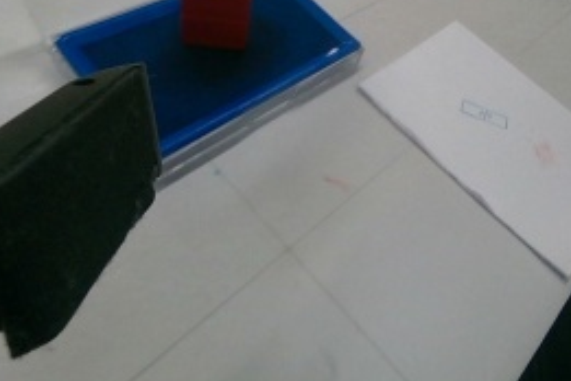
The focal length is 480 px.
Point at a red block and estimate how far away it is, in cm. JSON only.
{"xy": [215, 3], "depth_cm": 22.3}
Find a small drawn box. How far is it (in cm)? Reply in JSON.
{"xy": [482, 114], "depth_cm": 28.8}
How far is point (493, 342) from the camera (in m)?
0.21
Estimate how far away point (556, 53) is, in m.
0.34
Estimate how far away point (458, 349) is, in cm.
20.2
